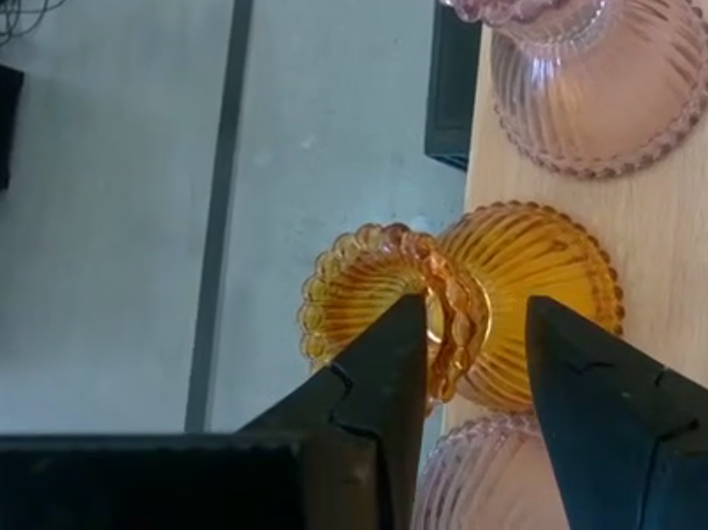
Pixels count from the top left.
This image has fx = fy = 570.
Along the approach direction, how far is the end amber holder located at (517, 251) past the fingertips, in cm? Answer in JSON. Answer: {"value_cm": 5.2}
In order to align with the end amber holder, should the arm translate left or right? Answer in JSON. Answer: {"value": "right"}
